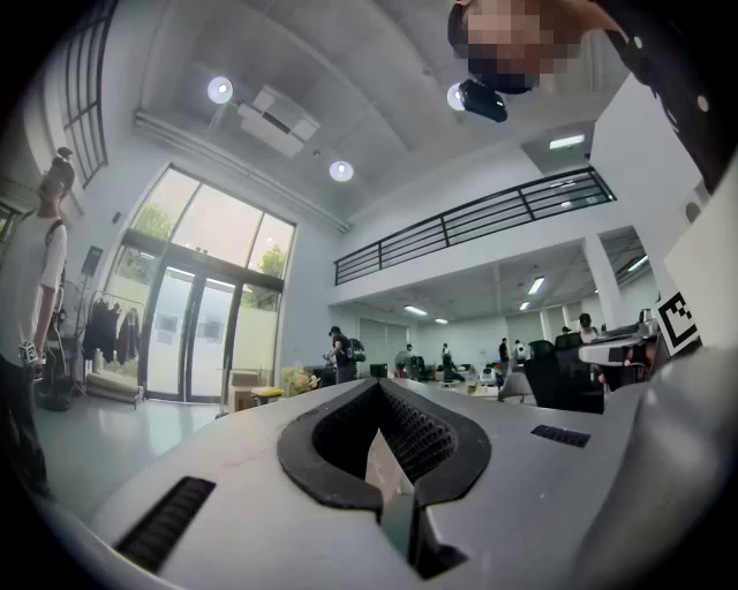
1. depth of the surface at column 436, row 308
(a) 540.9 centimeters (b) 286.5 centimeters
a
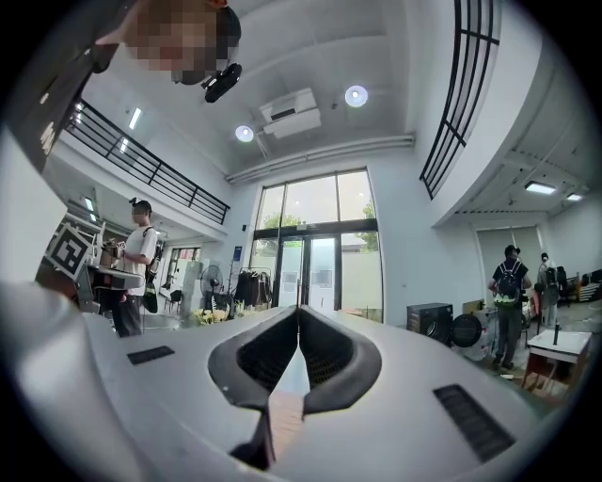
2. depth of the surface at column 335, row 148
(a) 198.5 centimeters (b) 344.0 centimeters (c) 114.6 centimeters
b
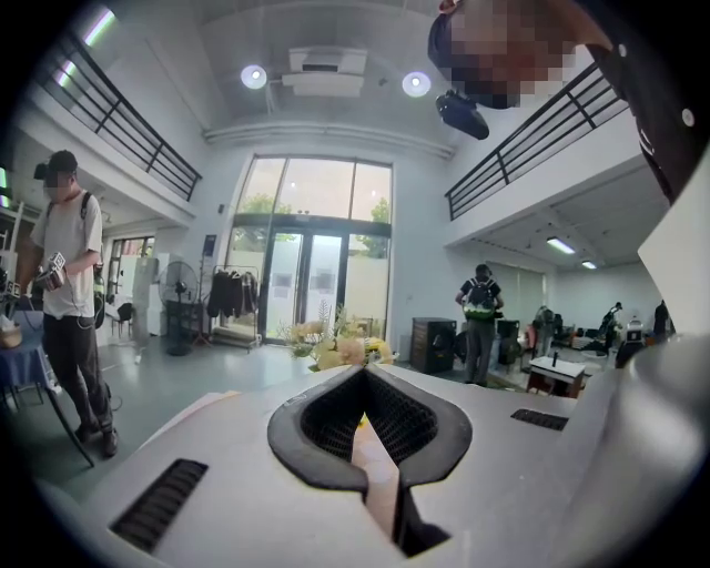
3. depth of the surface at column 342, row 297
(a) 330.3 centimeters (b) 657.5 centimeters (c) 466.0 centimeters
a
